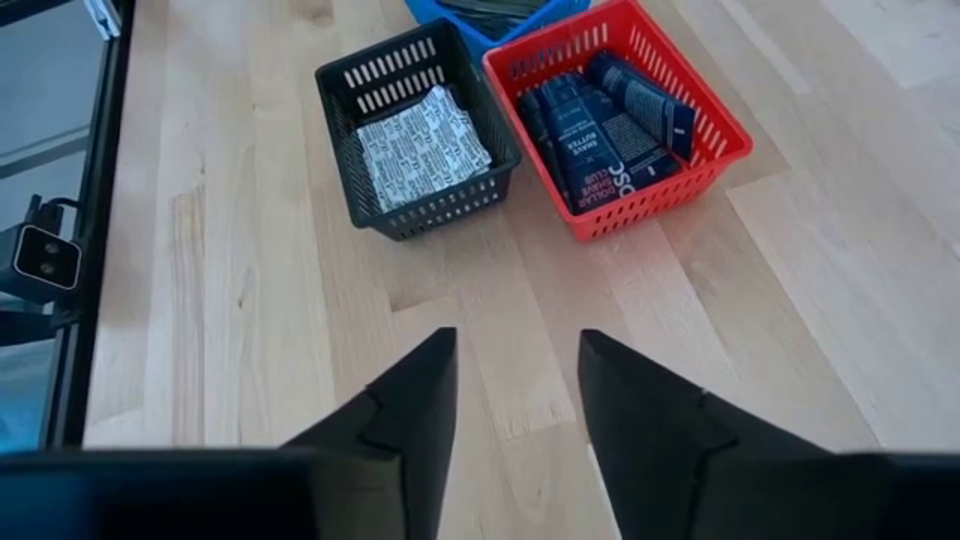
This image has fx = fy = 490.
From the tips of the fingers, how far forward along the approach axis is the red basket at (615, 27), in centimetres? Roughly 28.7cm
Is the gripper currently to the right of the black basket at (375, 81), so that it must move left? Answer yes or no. Yes
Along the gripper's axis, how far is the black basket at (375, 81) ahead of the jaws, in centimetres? Roughly 31.6cm
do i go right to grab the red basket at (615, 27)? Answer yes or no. Yes
